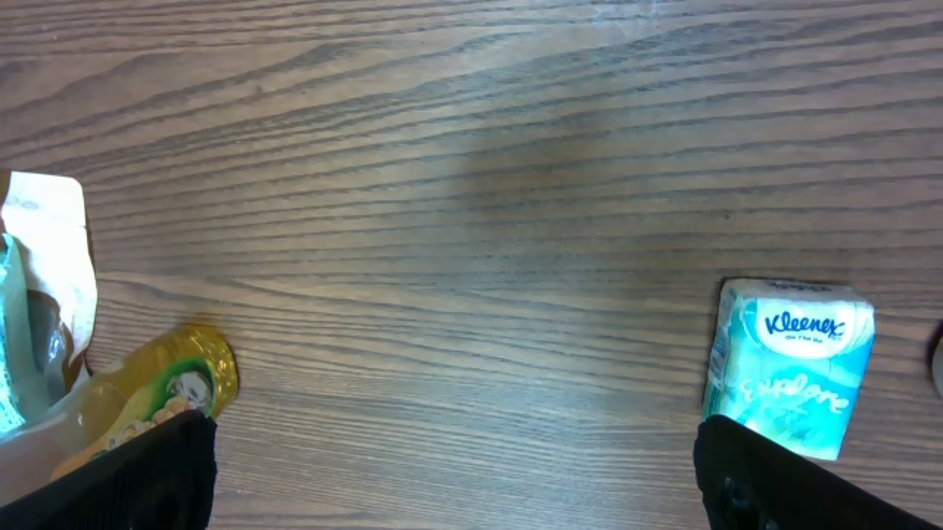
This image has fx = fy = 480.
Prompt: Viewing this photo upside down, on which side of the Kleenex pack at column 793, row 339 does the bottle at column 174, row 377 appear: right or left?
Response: Right

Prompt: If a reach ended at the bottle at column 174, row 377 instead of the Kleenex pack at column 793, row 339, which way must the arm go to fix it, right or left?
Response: Right

